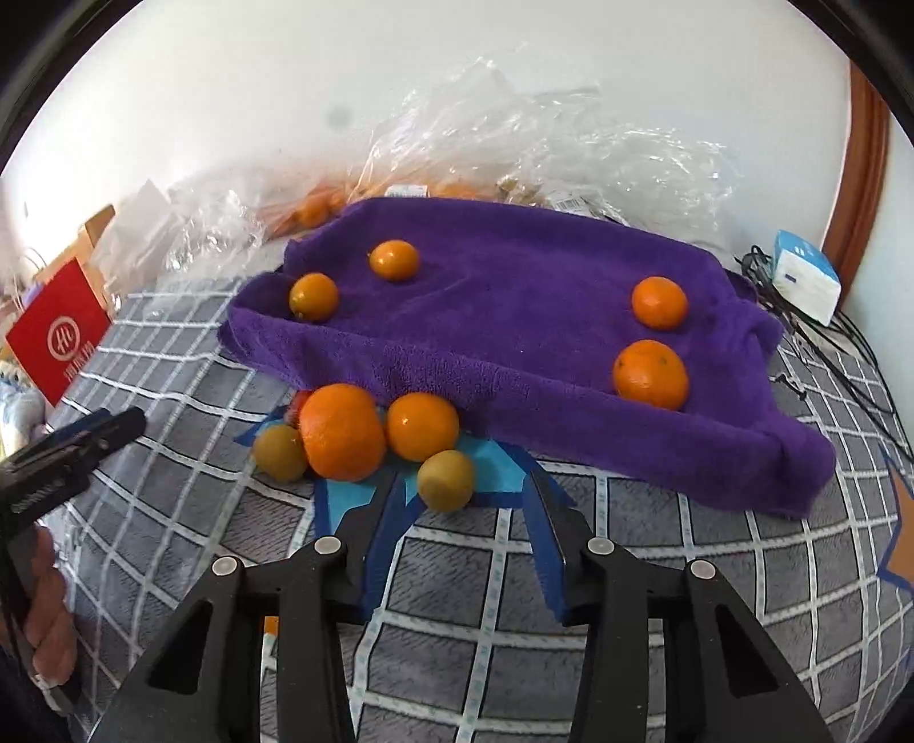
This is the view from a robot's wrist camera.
### To bring the yellowish fruit seen at (x=445, y=480) into the middle of the view after focusing on the small orange fruit seen at (x=649, y=372), should I tell the operator to pan right or left?
1: right
2: left
2

### If the yellowish fruit seen at (x=445, y=480) and the small orange fruit seen at (x=649, y=372) were accidentally swapped, on which side of the yellowish fruit seen at (x=445, y=480) would the small orange fruit seen at (x=649, y=372) then be, left or right?
1: right
2: left
2

